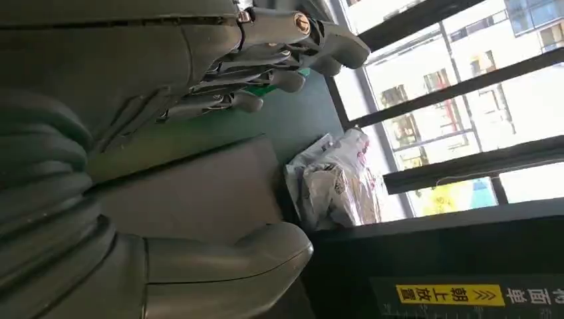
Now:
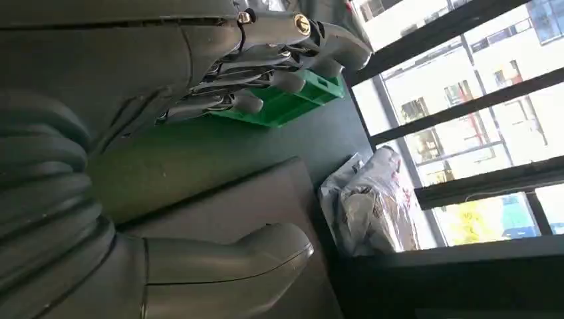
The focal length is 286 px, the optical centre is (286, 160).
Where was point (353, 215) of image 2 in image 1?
[315, 191]
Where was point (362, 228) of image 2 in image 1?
[324, 204]
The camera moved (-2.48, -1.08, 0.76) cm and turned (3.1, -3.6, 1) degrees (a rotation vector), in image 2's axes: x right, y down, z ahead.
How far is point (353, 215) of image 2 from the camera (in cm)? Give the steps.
Match in image 1: (315, 191)
Lens distortion: small
Without the rotation = (315, 191) rotated by (-3.1, 3.6, -1) degrees = (334, 206)
Disparity in x = 334 - 353 = -19 px
Pixels from centre = 334 - 286 = 48 px
Depth = (focal length * move right - pixels from centre * move ahead) / disparity = (286 * (-2.48) - 48 * 0.76) / (-19) = (-709.28 - 36.48) / (-19) = -745.76 / (-19) = 39.3 cm
